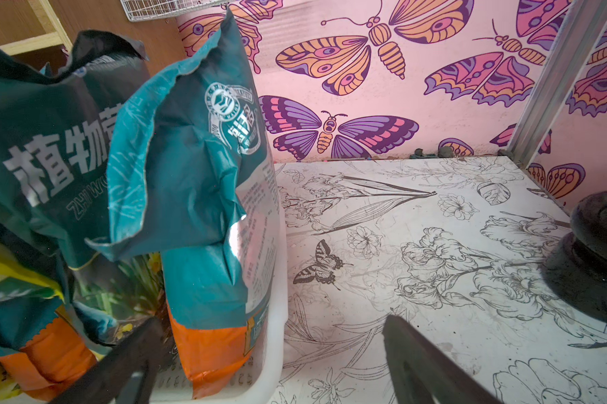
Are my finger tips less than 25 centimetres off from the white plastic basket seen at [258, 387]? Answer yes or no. Yes
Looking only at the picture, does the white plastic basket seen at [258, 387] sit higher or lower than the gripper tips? Lower
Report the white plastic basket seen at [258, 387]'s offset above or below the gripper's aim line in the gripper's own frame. Down: 9.8 centimetres
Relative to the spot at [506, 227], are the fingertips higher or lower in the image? Lower
